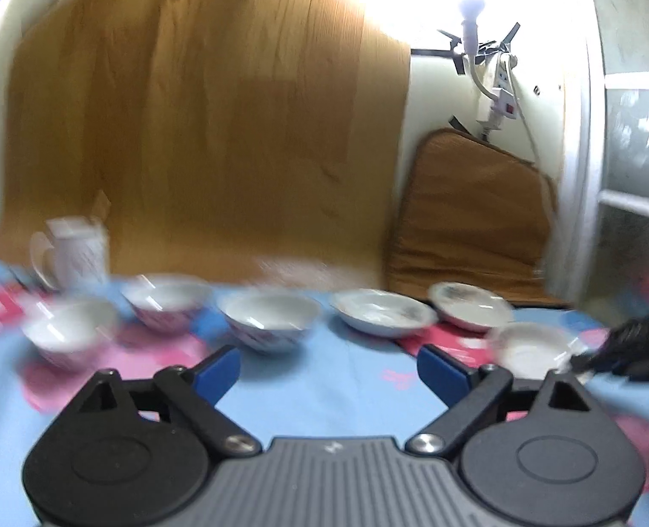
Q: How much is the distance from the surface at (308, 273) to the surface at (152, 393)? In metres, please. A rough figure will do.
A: around 0.42 metres
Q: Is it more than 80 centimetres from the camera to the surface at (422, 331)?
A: no
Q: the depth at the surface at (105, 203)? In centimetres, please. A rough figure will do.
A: around 43 centimetres
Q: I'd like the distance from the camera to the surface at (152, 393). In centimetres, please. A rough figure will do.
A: around 8 centimetres
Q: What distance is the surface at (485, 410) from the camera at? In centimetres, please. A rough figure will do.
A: around 7 centimetres
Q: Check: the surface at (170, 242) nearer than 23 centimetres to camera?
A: no
